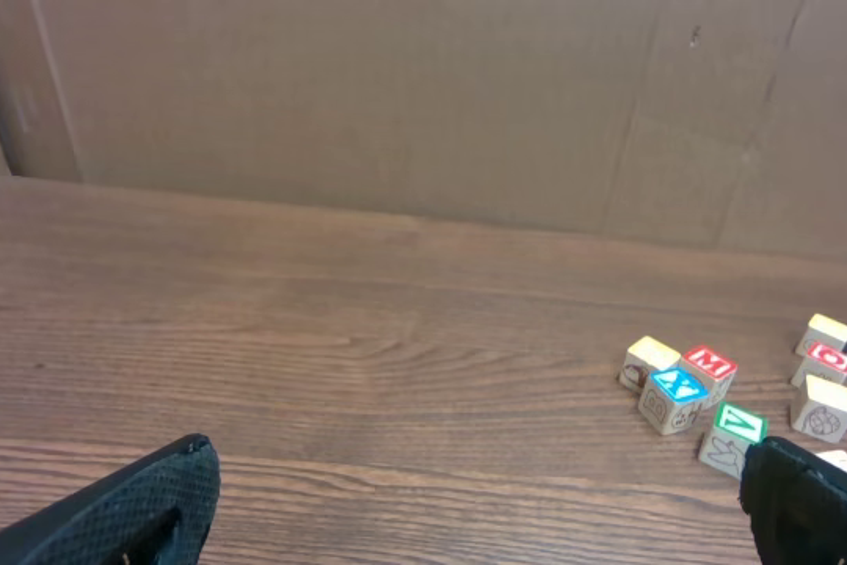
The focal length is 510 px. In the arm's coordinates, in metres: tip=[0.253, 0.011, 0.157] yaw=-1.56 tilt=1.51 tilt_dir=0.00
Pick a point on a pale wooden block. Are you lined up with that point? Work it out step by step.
Pale wooden block: pixel (822, 410)
Where the gripper would land if lowered straight down: below the image
Gap right in the image ≈ 0.257 m
Gap up in the image ≈ 0.193 m
Image right, in the arm's axes = (cos(yaw), sin(yaw)) = (cos(-1.56), sin(-1.56)) = (0.011, -1.000)
Image up, in the arm's axes = (-sin(yaw), cos(yaw)) = (1.000, 0.011)
Move = gap right × image right + gap up × image up = 0.257 × (0.011, -1.000) + 0.193 × (1.000, 0.011) = (0.196, -0.255) m
Target = tip + move = (0.253, 0.011) + (0.196, -0.255) = (0.449, -0.244) m
Length of the move = √(0.196² + (-0.255)²) = 0.322 m
Lined up (within 0.02 m)? 0.322 ≥ 0.02, so no
